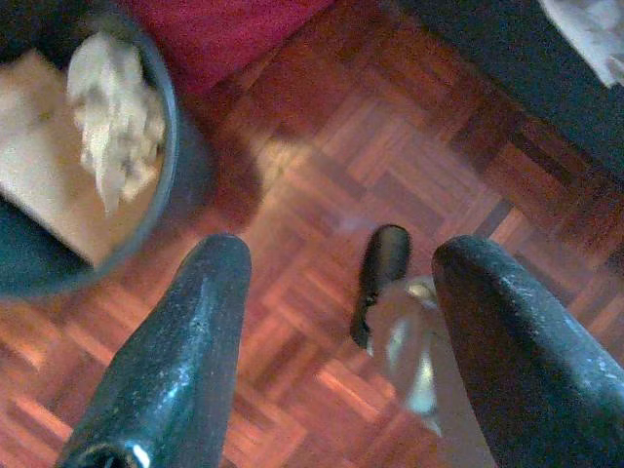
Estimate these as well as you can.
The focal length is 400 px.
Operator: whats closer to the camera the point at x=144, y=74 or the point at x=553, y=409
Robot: The point at x=553, y=409.
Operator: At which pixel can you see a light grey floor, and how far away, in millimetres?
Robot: I can't answer that: there isn't a light grey floor in the photo.
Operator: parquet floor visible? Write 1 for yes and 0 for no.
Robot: 1
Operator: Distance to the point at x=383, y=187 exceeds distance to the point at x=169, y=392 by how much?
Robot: Roughly 576 millimetres.
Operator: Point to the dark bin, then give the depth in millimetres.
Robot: x=180, y=146, 355 millimetres
